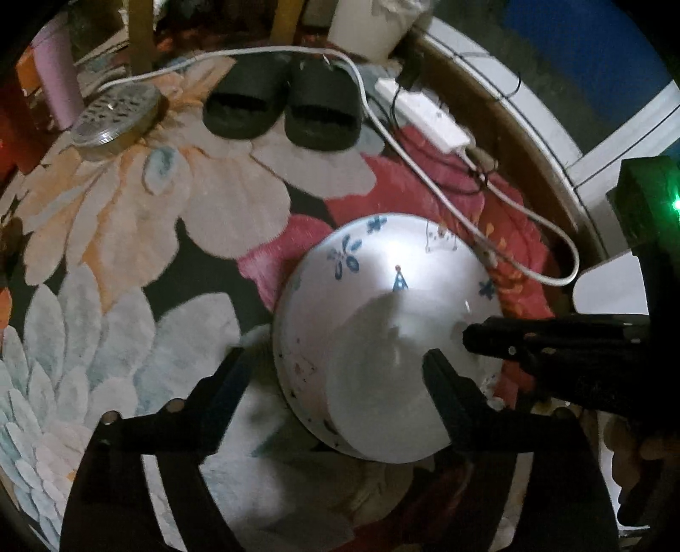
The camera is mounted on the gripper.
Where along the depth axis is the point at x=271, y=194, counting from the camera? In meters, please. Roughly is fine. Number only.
0.24
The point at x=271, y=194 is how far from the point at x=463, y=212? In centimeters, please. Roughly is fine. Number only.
26
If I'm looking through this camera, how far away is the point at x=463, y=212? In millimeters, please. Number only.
327
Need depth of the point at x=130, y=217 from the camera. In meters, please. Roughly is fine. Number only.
0.19
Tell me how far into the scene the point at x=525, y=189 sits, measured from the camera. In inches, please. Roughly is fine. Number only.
16
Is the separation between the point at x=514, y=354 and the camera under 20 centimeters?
Yes
